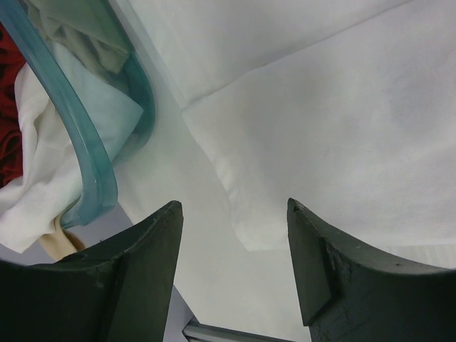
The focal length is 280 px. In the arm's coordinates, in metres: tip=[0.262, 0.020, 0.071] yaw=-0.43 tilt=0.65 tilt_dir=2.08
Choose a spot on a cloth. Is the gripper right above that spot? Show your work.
Cloth: at (35, 197)
Spot straight below the gripper: (277, 165)
Offset right in the image: about -0.158 m
Offset up in the image: about -0.028 m
Image right, in the arm's axes = (cos(yaw), sin(yaw)) = (cos(-0.43), sin(-0.43)) = (0.909, -0.417)
Image up, in the arm's axes = (-sin(yaw), cos(yaw)) = (0.417, 0.909)
Move = offset right * image right + offset up * image up = -0.158 * (0.909, -0.417) + (-0.028) * (0.417, 0.909) = (-0.155, 0.040) m
Target = tip + move = (0.262, 0.020) + (-0.155, 0.040) = (0.107, 0.060) m
Distance to move = sqrt((-0.155)^2 + 0.040^2) = 0.160 m
Lined up (within 0.02 m)? 0.160 >= 0.02, so no
